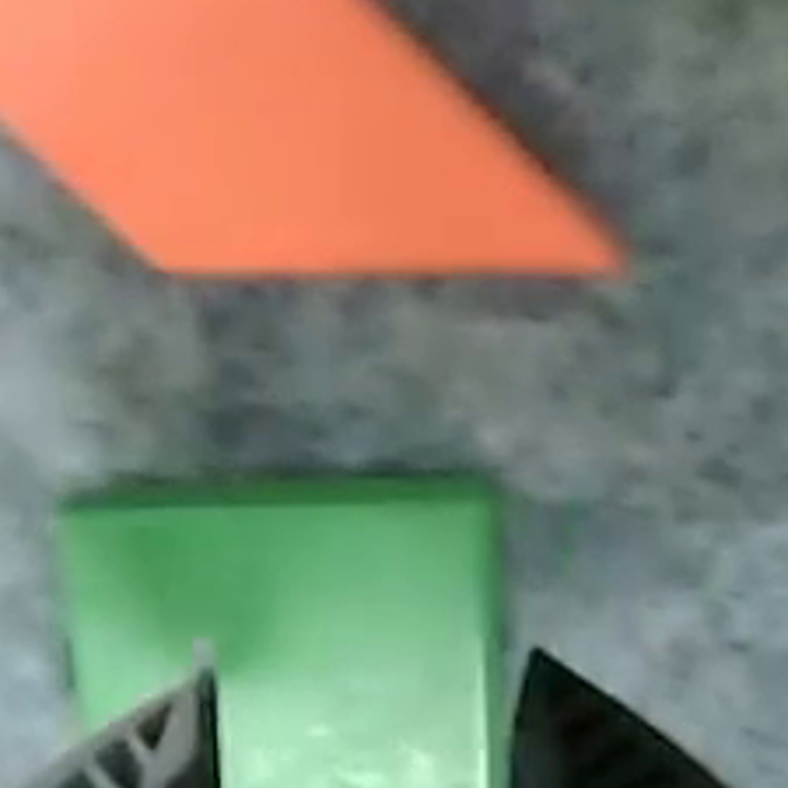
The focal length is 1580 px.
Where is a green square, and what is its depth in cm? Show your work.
Pixel: (337, 597)
Opposite edges: (75, 684), (499, 684)
Size in pixels = 499 - 75 = 424 px
Real size ≈ 3.5 cm
Depth = focal length * real size / size in pixels = 1580 * 3.5 / 424 = 13.0 cm
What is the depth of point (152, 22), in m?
0.113
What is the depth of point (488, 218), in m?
0.115
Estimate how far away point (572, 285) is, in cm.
12.6
